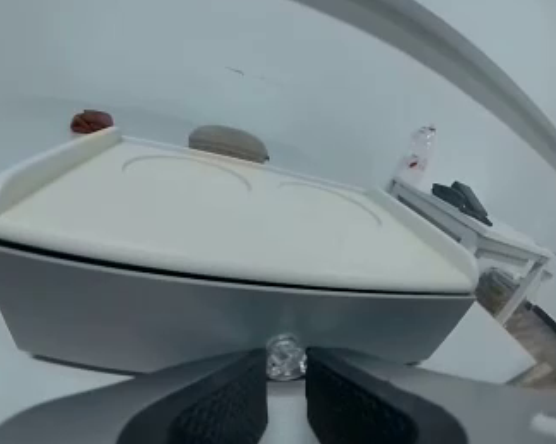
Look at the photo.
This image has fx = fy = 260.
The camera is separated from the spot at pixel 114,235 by 0.10 m.
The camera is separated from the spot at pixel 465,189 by 1.00 m.
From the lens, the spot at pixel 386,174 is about 1.18 m away.
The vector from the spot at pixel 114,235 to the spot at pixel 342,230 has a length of 0.12 m.
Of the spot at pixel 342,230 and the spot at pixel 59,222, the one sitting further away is the spot at pixel 342,230.
